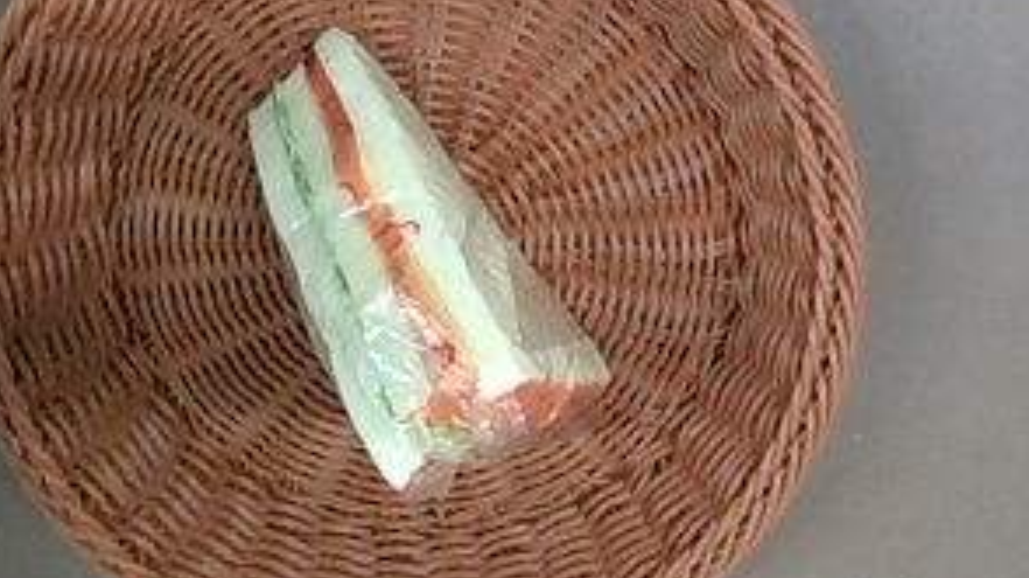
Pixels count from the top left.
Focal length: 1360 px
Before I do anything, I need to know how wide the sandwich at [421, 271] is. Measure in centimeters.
Probably around 6.4 cm.
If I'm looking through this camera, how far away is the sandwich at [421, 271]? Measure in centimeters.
About 38.5 cm.
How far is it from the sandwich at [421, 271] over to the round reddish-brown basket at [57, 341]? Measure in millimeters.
About 155 mm.
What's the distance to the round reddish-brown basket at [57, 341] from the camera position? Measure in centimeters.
45.5 cm, roughly.
